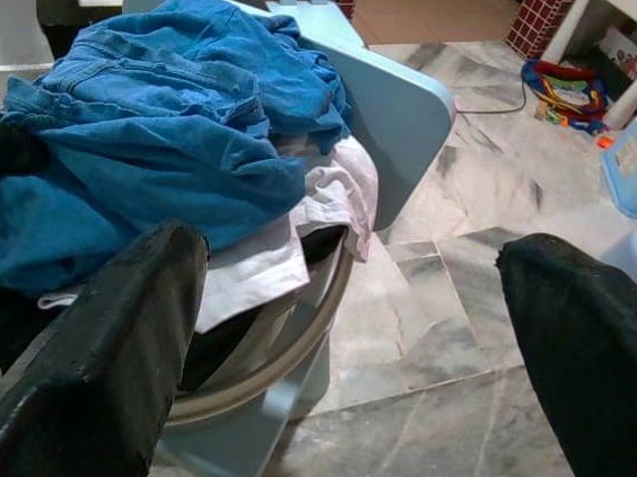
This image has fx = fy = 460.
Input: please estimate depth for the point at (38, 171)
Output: Somewhere near 26.9 centimeters.
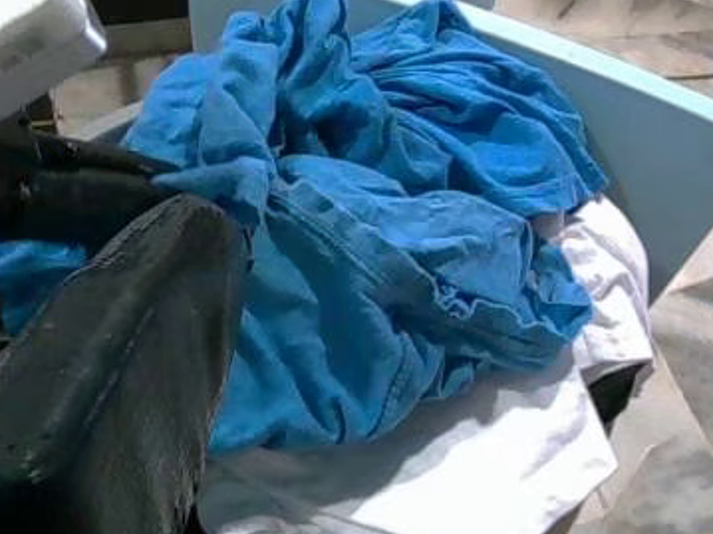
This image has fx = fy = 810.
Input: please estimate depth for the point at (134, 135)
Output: Somewhere near 37.6 centimeters.
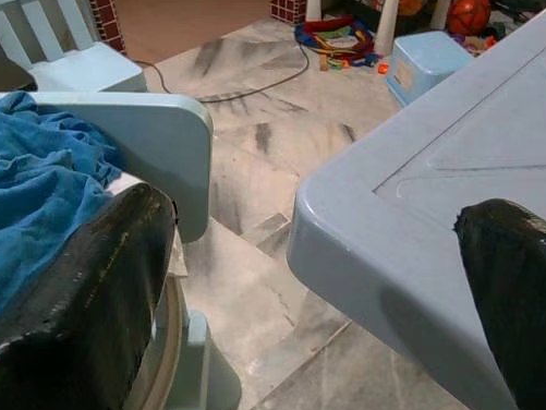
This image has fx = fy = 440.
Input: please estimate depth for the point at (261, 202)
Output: Somewhere near 124.6 centimeters.
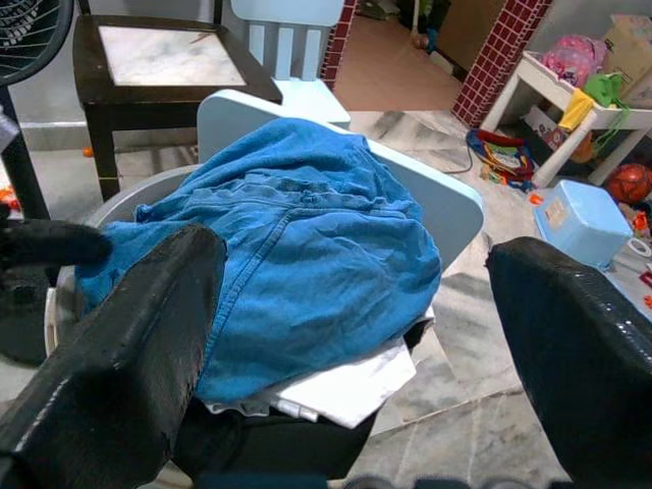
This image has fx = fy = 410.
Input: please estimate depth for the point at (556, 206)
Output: Somewhere near 152.6 centimeters.
